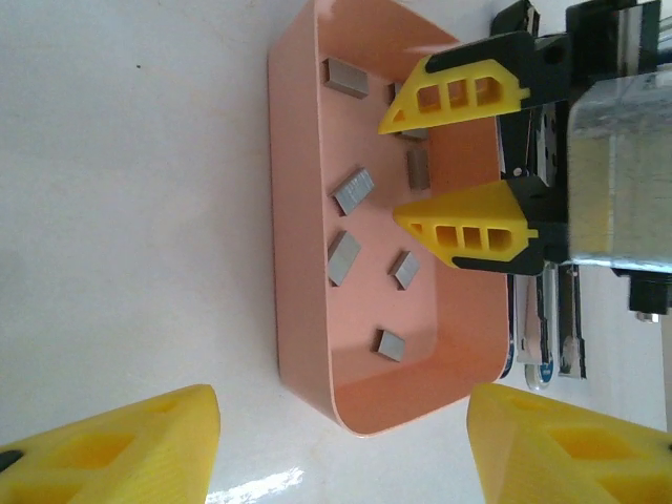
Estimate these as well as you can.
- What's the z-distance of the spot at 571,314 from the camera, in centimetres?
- about 32.9 cm
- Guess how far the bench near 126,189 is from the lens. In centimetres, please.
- about 14.4 cm
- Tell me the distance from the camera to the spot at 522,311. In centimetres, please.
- about 28.5 cm
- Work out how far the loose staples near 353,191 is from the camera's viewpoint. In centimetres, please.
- about 21.1 cm
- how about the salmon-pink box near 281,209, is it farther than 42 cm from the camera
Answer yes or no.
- no
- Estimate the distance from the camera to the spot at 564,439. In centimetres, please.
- about 7.0 cm
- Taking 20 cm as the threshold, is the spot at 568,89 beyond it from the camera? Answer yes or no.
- no
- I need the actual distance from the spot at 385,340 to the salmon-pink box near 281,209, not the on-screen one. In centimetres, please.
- about 9.2 cm
